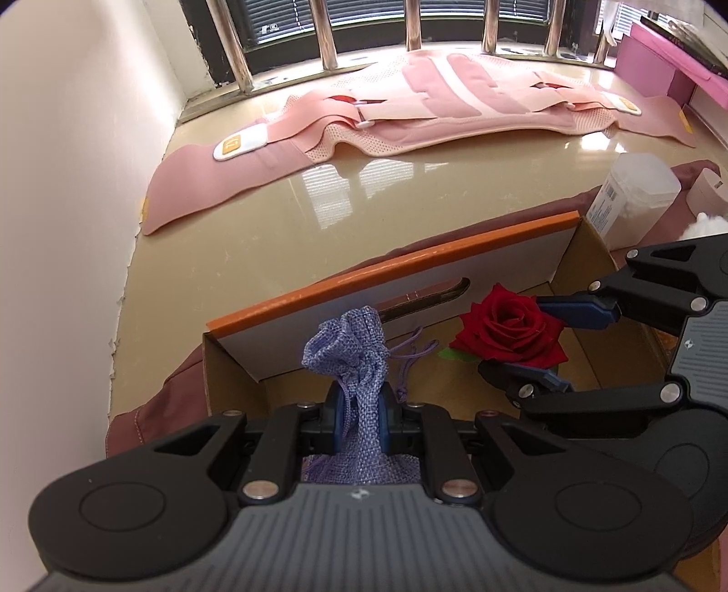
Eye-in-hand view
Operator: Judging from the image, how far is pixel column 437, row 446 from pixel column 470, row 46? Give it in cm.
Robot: 63.0 centimeters
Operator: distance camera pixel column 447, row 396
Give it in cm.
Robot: 19.9 centimeters
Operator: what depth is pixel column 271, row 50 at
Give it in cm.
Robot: 43.8 centimeters
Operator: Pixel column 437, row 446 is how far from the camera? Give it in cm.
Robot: 7.6 centimeters
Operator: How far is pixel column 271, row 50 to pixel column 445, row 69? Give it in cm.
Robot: 29.1 centimeters
